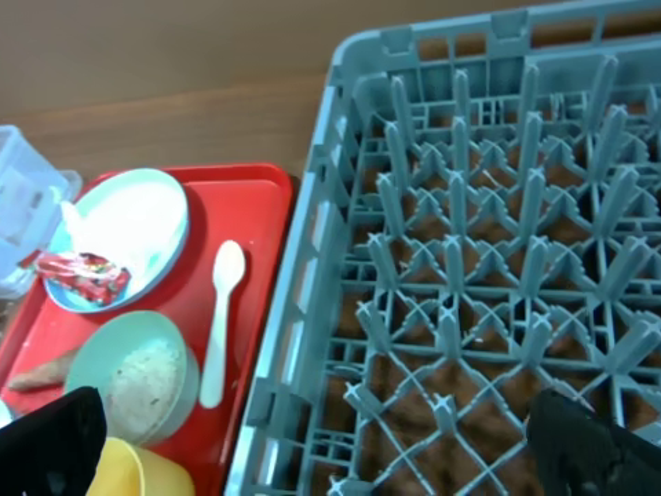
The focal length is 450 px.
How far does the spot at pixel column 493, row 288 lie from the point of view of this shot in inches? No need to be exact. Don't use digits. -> fourteen inches
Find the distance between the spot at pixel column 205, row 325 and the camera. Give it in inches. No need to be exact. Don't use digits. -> seventeen inches
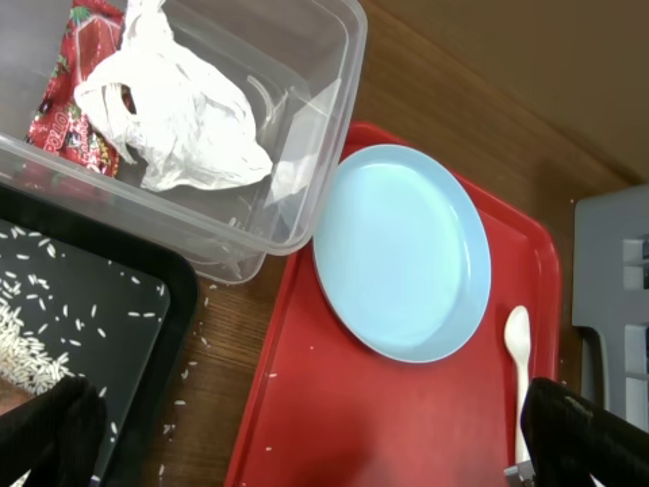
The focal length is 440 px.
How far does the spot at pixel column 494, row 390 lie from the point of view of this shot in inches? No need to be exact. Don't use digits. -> sixteen inches
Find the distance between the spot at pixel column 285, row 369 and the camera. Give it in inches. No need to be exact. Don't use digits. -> twelve inches
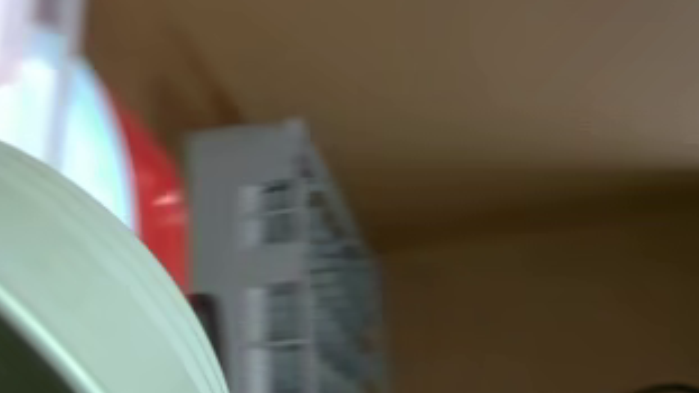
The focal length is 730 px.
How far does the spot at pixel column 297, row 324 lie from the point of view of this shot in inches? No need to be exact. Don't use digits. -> twenty-three inches
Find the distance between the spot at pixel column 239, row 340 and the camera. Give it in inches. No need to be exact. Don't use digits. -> twenty-three inches
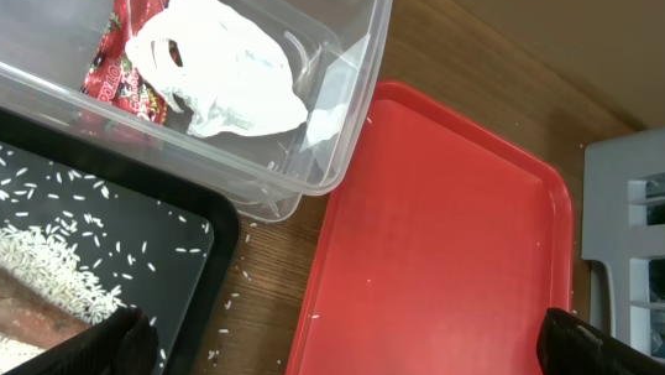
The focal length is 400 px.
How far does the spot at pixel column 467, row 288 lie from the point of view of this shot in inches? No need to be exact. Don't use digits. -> fifteen inches
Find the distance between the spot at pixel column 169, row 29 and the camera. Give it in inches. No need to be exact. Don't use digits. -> eleven inches
